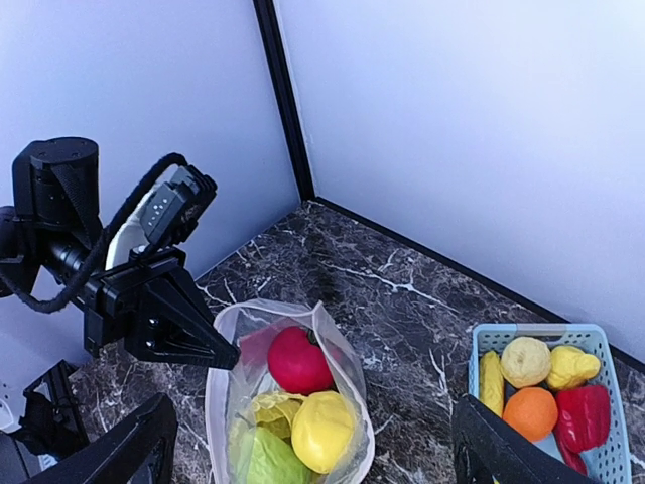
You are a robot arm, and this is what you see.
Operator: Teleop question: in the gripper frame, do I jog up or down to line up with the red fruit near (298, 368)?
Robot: Down
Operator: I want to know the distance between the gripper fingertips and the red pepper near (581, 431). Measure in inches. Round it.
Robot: ~17 inches
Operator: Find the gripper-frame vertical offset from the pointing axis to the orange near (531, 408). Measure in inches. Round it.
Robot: 9 inches down
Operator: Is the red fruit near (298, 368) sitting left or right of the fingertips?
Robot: Left
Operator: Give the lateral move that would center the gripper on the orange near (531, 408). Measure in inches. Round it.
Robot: 11 inches to the right
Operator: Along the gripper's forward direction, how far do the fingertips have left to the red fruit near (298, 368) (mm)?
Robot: ~183 millimetres
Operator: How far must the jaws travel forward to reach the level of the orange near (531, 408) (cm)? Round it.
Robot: ~15 centimetres
